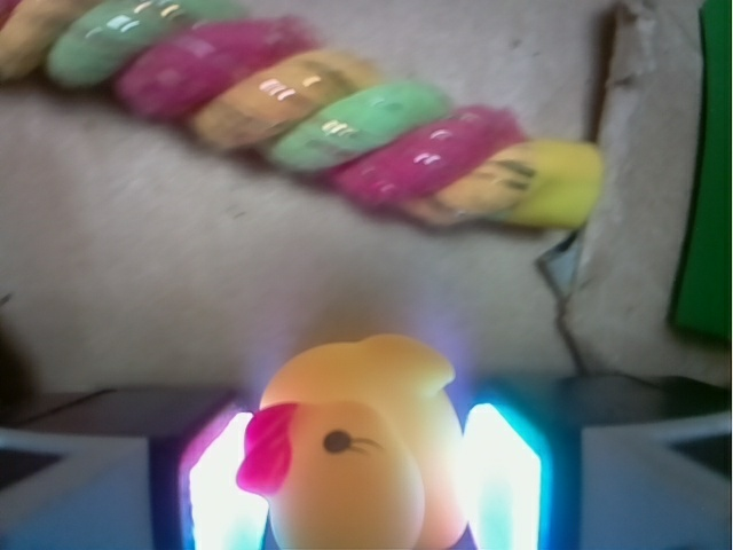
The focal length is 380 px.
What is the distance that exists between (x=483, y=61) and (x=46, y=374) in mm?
93

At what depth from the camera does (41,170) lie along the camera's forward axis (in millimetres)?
59

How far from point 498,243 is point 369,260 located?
0.072 feet

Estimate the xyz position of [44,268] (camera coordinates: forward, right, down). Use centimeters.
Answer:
(6.1, -5.2, -0.2)

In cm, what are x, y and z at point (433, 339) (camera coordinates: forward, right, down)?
(6.5, 1.5, 1.0)

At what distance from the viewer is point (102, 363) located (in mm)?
63

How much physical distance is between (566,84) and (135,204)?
0.246ft

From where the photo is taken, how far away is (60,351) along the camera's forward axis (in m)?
0.063

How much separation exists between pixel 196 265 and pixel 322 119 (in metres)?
0.031

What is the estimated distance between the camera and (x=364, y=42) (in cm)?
6.0

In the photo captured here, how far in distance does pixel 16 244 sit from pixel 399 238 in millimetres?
66

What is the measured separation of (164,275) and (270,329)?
20mm

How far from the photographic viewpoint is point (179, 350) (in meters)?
0.064

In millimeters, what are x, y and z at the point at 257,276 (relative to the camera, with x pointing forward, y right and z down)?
(63, -15, -1)

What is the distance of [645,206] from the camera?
0.200 ft

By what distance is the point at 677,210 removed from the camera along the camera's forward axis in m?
0.062

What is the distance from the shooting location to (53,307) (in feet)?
0.203

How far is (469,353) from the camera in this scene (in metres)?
0.065
